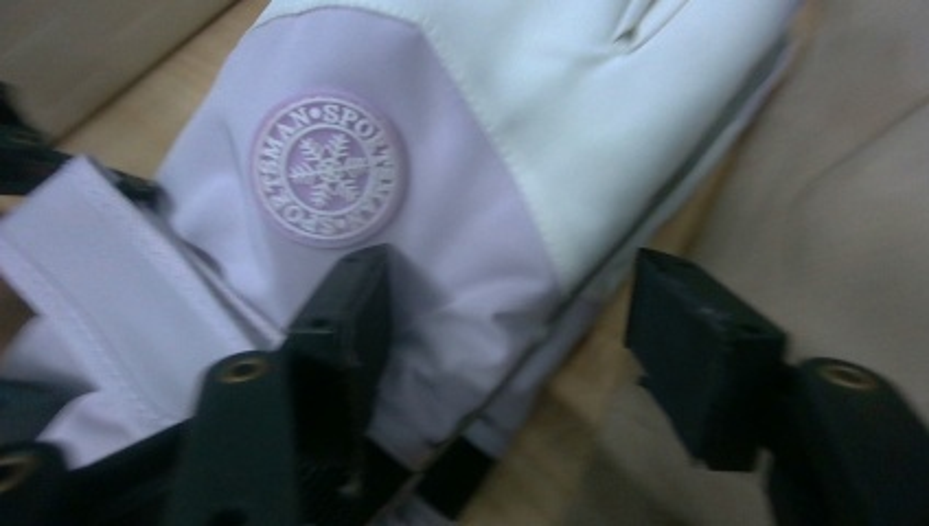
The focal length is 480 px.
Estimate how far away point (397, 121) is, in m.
0.102
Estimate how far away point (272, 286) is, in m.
0.105
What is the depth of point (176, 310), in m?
0.109
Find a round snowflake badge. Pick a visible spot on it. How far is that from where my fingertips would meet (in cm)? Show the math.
Where the fingertips would meet: at (501, 290), depth ≈ 11.2 cm
Round snowflake badge: at (327, 167), depth ≈ 9.7 cm
Forward = object depth − fingertip depth = 9.7 − 11.2 = -1.5 cm
Right of the fingertips ≈ -3.6 cm
Down from the fingertips ≈ -2.6 cm
Total distance = √(forward² + right² + down²) = √((-1.5)² + (-3.6)² + (-2.6)²) = 4.7 cm
